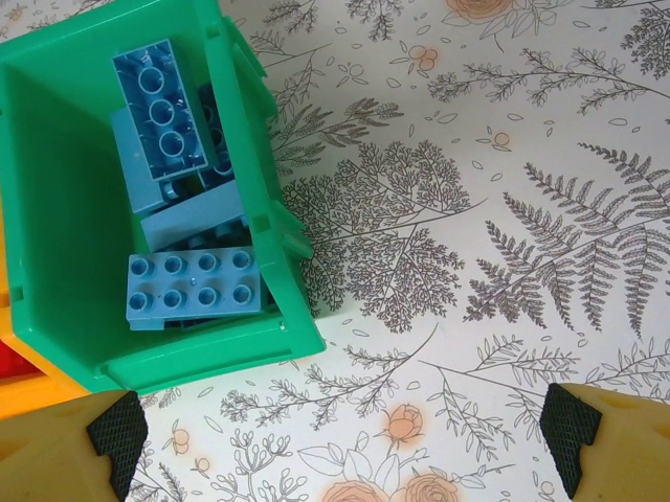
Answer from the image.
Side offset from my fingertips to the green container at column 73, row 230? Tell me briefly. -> Around 13.5cm left.
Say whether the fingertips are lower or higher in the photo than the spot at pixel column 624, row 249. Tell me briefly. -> In the photo, the fingertips appear lower than the spot at pixel column 624, row 249.
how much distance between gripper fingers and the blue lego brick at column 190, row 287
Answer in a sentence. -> It measures 12.3cm.
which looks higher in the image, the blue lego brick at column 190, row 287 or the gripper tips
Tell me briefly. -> In the image, the blue lego brick at column 190, row 287 appears higher than the gripper tips.
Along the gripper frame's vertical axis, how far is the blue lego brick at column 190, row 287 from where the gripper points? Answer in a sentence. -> Move 2.5cm down.
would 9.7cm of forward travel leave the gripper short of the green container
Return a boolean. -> true
